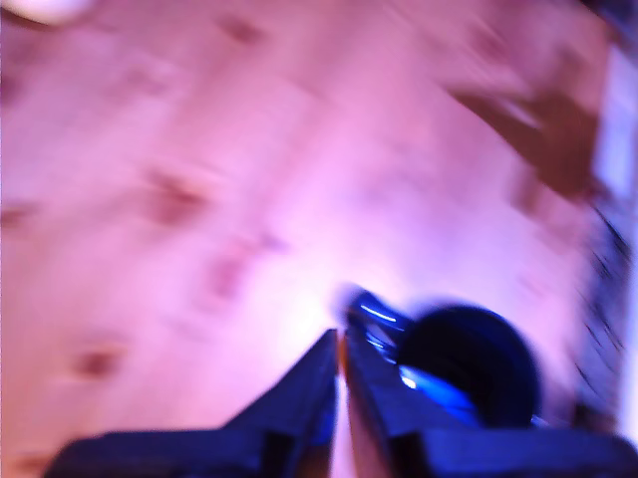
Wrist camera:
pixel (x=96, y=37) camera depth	17 in.
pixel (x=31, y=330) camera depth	13 in.
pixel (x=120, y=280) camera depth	13 in.
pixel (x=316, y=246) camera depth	14 in.
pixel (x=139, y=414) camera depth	12 in.
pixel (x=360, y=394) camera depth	4 in.
